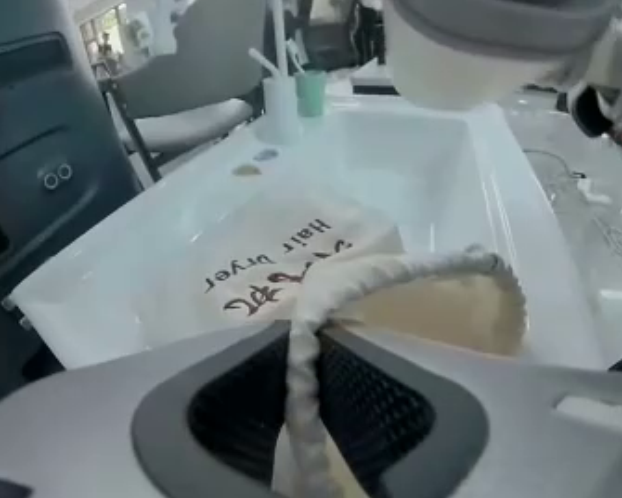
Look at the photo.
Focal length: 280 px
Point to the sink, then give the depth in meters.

(465, 164), 0.429 m

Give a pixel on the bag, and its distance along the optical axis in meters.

(279, 268), 0.191 m

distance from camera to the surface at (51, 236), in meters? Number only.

0.311

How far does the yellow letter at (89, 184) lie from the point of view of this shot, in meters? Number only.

yellow letter not found

